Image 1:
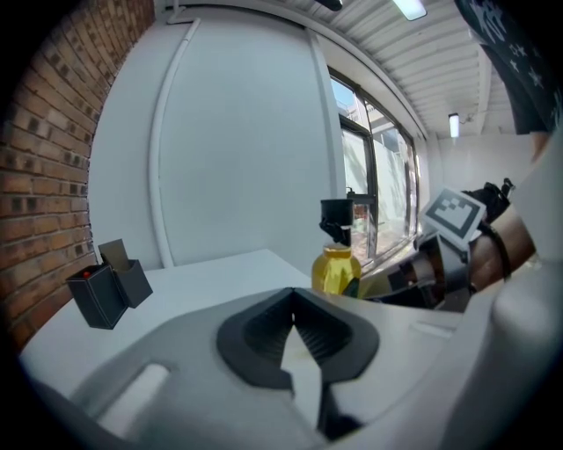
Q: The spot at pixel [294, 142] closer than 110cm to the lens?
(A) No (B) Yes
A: B
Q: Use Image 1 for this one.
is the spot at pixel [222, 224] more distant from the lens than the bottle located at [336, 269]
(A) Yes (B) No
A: A
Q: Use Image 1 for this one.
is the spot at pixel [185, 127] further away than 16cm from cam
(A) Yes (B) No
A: A
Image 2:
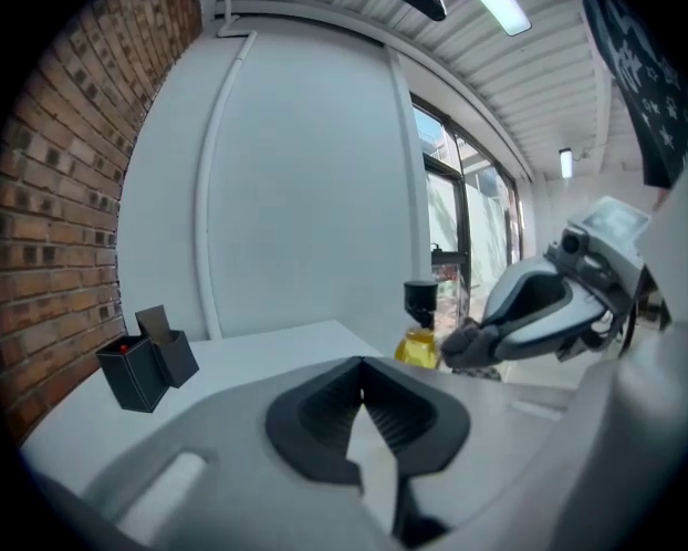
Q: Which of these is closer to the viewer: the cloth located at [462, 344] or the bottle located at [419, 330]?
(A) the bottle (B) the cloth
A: B
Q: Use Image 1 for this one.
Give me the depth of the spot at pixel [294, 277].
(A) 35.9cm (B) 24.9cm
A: A
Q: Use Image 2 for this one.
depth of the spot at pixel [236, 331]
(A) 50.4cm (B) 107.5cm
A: A
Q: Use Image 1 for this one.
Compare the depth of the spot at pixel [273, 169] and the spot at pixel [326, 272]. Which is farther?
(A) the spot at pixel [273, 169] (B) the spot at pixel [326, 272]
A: A
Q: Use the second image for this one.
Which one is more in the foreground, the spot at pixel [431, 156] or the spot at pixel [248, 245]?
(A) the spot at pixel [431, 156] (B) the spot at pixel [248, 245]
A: B
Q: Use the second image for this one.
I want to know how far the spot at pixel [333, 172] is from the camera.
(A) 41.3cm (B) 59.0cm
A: B
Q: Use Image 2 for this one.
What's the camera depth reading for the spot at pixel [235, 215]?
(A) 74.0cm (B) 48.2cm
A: B
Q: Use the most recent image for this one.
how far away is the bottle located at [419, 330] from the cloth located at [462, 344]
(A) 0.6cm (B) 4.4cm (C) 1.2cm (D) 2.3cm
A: B
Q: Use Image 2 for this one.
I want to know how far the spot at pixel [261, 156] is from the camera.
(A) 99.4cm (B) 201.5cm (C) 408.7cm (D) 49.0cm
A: D
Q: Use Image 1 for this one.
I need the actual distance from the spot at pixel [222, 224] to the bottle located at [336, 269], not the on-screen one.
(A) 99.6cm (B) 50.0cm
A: B
